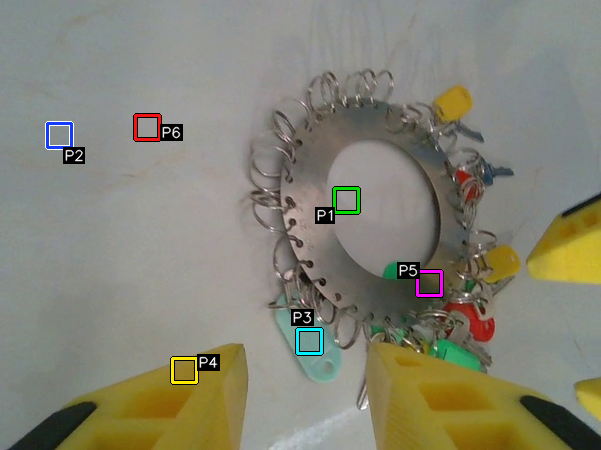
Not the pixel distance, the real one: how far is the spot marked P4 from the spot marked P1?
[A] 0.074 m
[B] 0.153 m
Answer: B
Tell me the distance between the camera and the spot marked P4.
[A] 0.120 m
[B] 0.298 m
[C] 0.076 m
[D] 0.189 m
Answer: C
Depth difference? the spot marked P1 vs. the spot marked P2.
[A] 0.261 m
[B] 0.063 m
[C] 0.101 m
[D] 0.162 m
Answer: B
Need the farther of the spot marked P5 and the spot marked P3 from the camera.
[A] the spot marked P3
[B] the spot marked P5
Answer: B
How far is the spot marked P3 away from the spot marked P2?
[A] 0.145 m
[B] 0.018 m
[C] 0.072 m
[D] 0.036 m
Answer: A
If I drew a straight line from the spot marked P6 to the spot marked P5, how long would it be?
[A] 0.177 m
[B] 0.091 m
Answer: A
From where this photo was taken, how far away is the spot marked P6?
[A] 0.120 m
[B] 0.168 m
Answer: B
